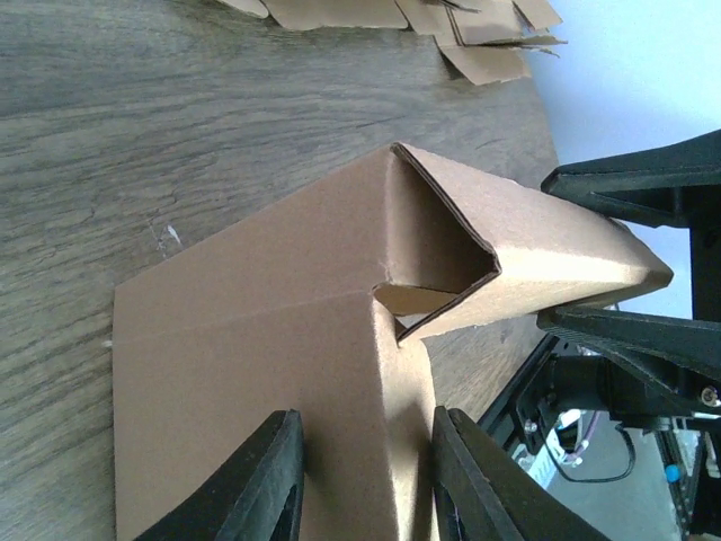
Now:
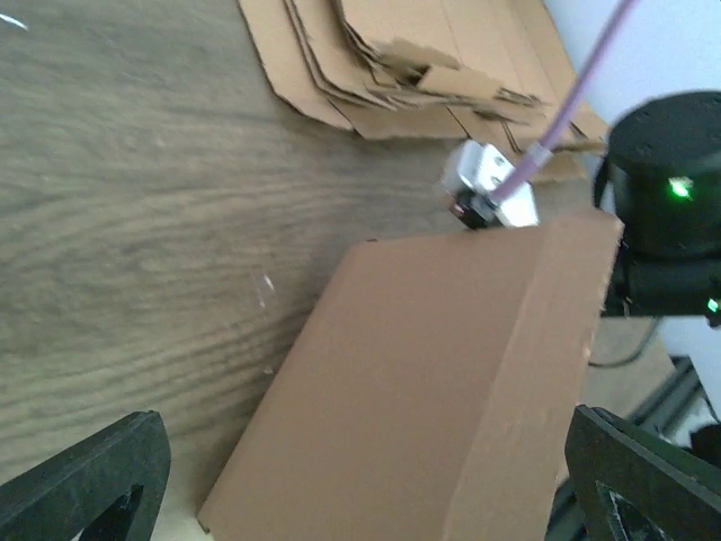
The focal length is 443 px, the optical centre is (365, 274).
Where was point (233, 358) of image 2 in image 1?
hidden
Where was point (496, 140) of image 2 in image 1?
[440, 31]
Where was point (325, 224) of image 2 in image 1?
[240, 150]
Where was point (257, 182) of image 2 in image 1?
[142, 94]
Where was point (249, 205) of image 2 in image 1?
[135, 130]
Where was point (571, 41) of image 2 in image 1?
out of view
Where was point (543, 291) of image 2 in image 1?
moved
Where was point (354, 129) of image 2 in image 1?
[270, 15]
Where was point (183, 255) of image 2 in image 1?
[44, 209]
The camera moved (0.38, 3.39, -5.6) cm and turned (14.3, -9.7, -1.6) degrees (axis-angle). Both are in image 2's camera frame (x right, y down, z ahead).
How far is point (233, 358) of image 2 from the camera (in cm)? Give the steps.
In image 1: hidden, so can't triangulate
Depth by eye: about 29.1 cm
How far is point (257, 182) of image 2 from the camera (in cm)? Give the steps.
In image 1: (142, 94)
Lens distortion: small
Corrected for the turn = (142, 94) rotated by (-14.3, 9.7, 1.6) degrees = (243, 216)
Parallax in y = 216 - 182 = 34 px
Pixels from centre = 216 - 274 = -58 px
Depth = (focal length * move down - pixels from centre * move ahead) / parallax = (443 * 3.39 - (-58) * (-5.6)) / 34 = (1501.77 - 324.8) / 34 = 1176.97 / 34 = 34.6 cm
